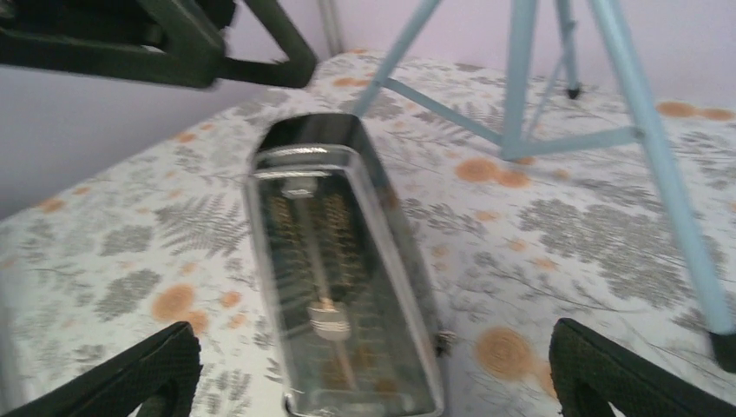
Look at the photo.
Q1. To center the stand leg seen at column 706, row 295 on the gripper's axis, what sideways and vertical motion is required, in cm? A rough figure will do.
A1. Move 20cm to the right and 7cm down.

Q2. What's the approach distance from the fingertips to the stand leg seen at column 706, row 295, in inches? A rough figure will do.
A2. It's 4in.

